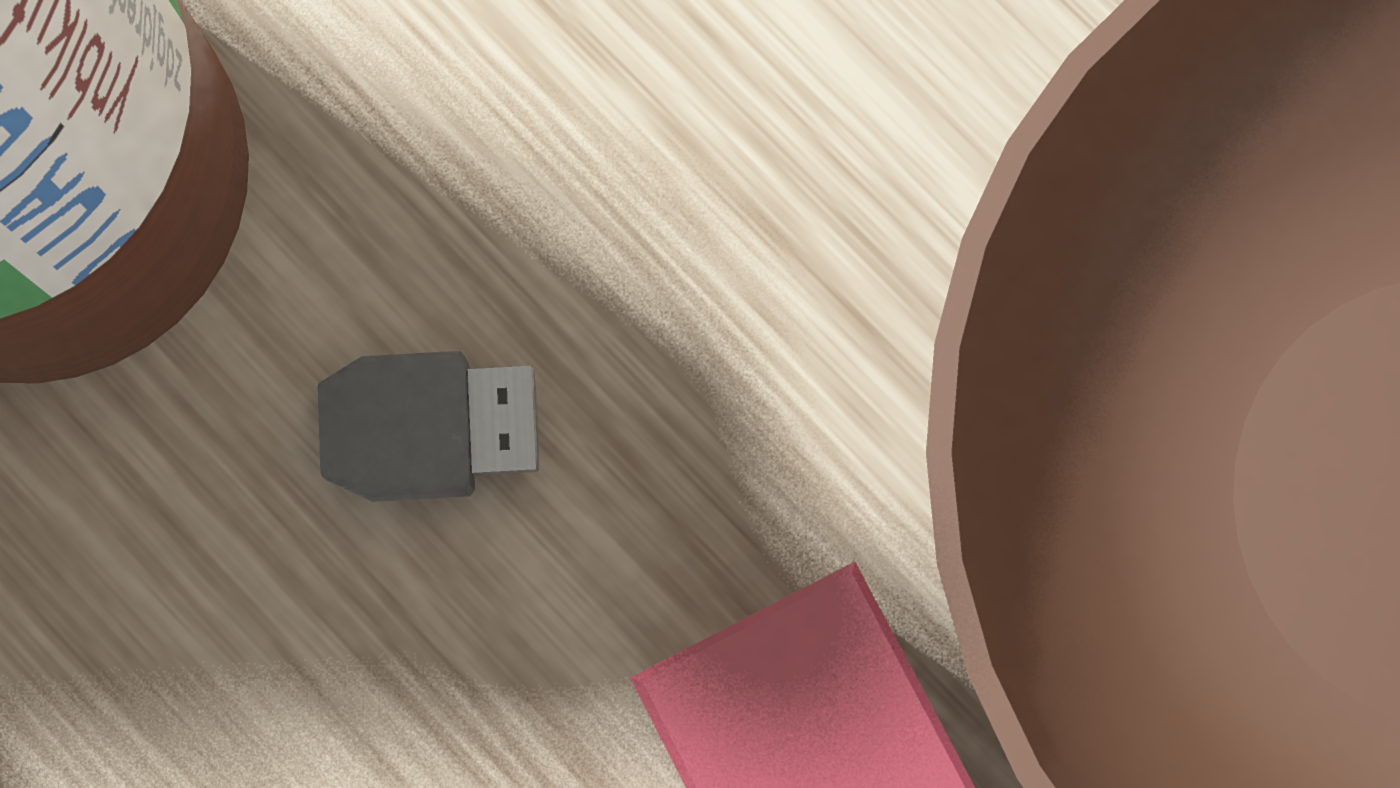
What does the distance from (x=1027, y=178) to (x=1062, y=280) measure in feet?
0.070

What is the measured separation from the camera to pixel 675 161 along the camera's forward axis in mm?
346

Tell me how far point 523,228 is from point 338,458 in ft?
0.136

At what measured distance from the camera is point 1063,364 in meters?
0.322

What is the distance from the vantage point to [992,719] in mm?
287

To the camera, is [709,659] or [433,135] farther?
[433,135]

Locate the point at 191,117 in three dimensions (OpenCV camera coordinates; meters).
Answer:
(-0.063, -0.034, 0.308)

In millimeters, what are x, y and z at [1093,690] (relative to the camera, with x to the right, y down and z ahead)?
(49, 37, 313)

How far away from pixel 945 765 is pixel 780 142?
98 millimetres

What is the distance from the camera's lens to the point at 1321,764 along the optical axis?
32.7 cm

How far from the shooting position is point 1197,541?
33.2 centimetres

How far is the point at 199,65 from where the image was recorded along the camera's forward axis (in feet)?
1.032

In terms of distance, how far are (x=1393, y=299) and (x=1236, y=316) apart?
0.85 inches

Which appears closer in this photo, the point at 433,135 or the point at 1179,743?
the point at 1179,743

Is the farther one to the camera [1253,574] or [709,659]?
[1253,574]

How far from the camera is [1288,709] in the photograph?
1.077ft

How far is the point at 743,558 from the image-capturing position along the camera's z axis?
0.337 m
